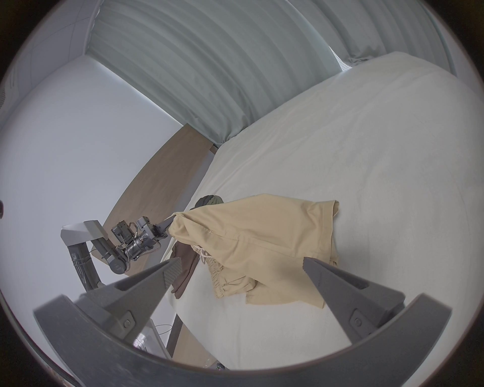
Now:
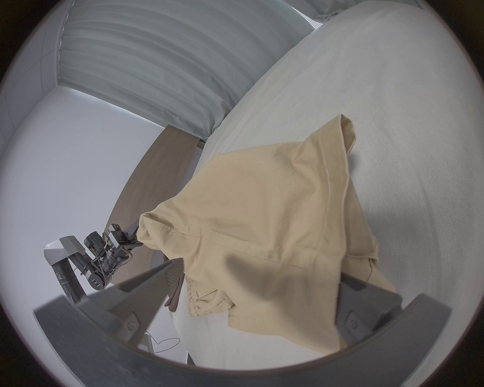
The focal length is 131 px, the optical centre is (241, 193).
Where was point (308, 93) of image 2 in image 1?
[324, 152]
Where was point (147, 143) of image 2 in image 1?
[164, 136]
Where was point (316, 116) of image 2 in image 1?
[325, 176]
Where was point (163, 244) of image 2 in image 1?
[204, 241]
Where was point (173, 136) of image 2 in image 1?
[190, 135]
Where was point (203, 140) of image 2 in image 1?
[217, 146]
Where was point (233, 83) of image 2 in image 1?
[257, 102]
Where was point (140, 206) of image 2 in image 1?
[149, 197]
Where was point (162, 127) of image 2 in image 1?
[181, 124]
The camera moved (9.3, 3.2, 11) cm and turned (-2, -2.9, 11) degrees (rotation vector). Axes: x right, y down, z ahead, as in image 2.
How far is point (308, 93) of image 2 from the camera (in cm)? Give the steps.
Match in image 1: (324, 152)
Lens distortion: too large to triangulate
Depth ~ 22.1 cm
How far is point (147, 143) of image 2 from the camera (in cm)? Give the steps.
Match in image 1: (164, 136)
Lens distortion: too large to triangulate
Depth ~ 106.9 cm
